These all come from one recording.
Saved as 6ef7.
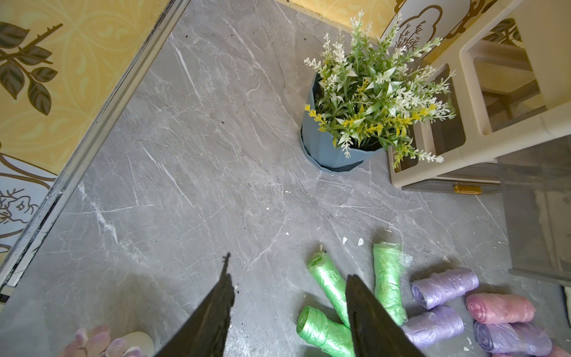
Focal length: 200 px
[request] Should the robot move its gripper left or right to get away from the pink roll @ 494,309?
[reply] Left
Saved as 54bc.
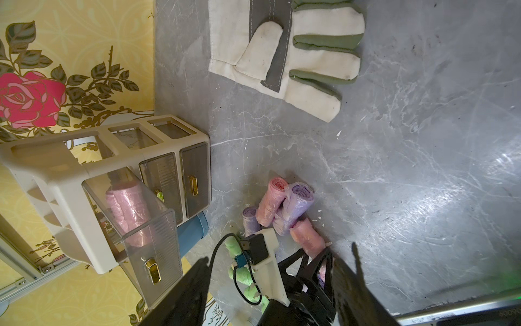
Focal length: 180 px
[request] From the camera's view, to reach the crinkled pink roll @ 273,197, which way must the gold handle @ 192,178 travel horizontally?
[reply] Right
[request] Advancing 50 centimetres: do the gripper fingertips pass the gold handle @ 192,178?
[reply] Yes
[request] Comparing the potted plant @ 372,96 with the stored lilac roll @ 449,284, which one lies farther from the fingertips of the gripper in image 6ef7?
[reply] The stored lilac roll
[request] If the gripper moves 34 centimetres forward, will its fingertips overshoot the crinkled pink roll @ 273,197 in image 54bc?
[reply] Yes
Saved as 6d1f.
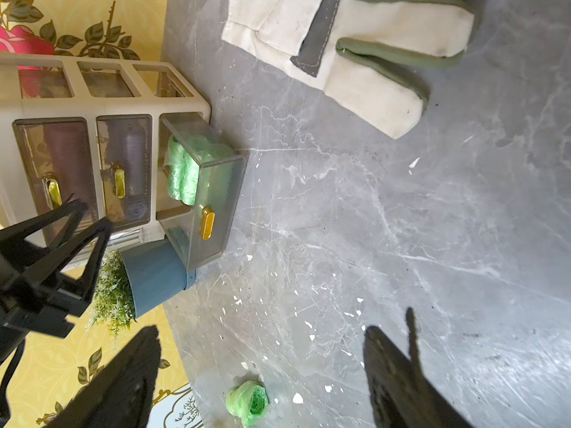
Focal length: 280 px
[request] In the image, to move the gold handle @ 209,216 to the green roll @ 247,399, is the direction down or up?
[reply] Down
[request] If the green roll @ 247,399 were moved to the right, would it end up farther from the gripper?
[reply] No
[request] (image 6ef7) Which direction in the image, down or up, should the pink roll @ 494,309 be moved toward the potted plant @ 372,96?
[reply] Up
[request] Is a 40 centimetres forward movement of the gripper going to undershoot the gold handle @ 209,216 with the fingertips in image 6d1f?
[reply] No
